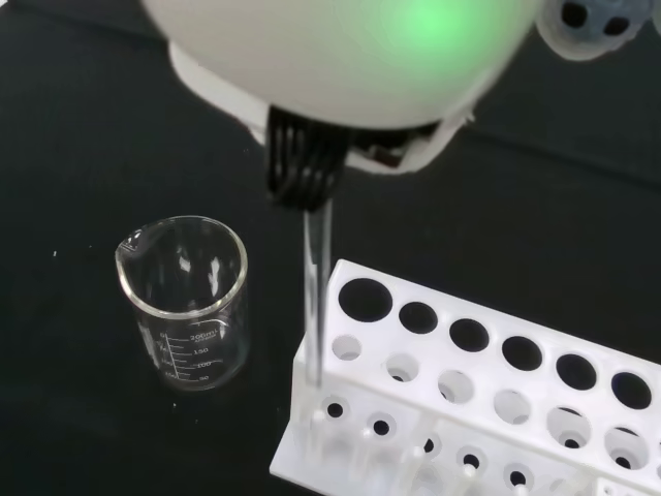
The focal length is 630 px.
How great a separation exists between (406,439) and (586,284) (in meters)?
0.191

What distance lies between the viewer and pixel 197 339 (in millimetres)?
346

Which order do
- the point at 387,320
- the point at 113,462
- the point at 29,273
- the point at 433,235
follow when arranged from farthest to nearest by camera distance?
the point at 433,235 > the point at 29,273 > the point at 113,462 > the point at 387,320

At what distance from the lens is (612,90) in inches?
24.15

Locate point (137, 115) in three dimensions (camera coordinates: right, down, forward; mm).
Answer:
(-168, -115, 548)

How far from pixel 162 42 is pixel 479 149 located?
1.044 ft

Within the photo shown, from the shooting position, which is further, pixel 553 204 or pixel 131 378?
pixel 553 204

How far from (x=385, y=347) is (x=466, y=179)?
0.243 m

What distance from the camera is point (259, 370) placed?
1.357 feet

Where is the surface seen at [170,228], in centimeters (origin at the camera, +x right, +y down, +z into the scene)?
(-9.3, -1.1, 36.2)

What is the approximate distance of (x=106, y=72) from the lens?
579 mm

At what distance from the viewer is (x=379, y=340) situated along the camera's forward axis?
1.090 ft

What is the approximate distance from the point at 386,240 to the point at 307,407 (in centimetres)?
17.0

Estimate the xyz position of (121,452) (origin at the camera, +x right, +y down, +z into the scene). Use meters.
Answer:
(-0.125, 0.121, 0.377)

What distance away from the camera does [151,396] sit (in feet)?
1.307

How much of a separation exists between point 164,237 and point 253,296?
0.101 meters

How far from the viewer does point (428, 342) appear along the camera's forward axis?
0.334 meters

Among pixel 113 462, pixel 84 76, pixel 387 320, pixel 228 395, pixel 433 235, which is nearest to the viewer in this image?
pixel 387 320

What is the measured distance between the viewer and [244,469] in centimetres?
37.5

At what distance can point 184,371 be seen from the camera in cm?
37.7

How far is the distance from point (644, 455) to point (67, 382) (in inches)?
13.02

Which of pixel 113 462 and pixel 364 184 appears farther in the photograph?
pixel 364 184

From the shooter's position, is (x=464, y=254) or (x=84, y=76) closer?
(x=464, y=254)
